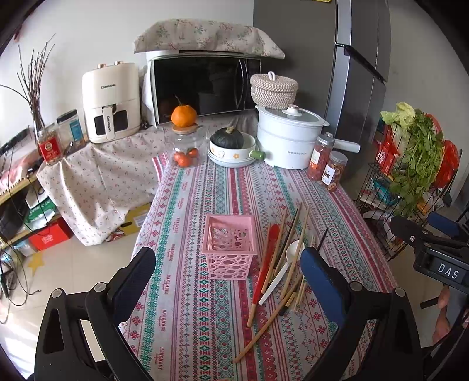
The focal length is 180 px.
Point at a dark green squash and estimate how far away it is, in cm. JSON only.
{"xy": [228, 138], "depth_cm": 54.0}
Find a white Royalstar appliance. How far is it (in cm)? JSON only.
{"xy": [111, 94], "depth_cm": 44.6}
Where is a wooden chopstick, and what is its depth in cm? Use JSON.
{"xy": [285, 299], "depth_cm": 26.8}
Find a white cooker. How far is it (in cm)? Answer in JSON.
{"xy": [287, 134], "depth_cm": 49.8}
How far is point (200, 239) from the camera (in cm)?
37.8
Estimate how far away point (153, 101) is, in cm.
52.4
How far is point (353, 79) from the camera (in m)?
0.505
